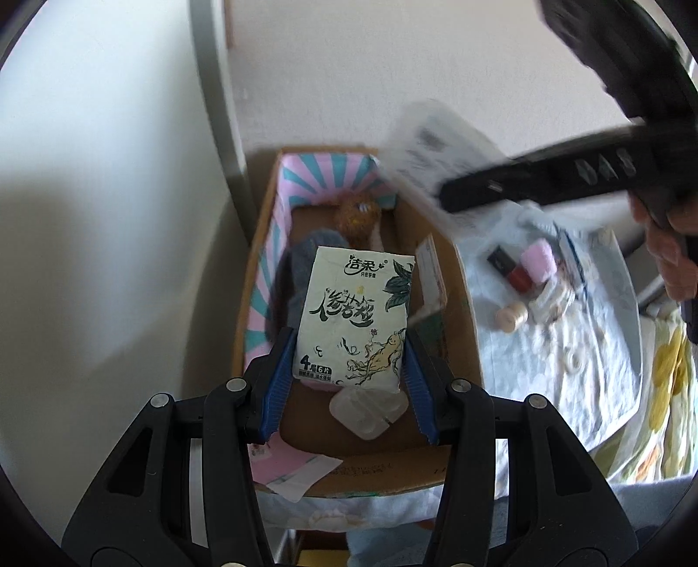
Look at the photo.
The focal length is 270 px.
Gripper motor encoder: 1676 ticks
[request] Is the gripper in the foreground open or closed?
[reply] Partly open, around a packet
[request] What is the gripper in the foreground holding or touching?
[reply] It is holding a pale packet with dark Chinese writing and a plant design.
[request] Looking at this photo, is the white tissue pack at (356,321) or the surface at (508,404) farther from where the picture was taken? Answer in a sentence.
[reply] Between the white tissue pack at (356,321) and the surface at (508,404), the one lying at greater depth is the white tissue pack at (356,321).
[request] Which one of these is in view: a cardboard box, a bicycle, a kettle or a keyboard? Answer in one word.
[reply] Box
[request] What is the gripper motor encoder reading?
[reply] 1676 ticks
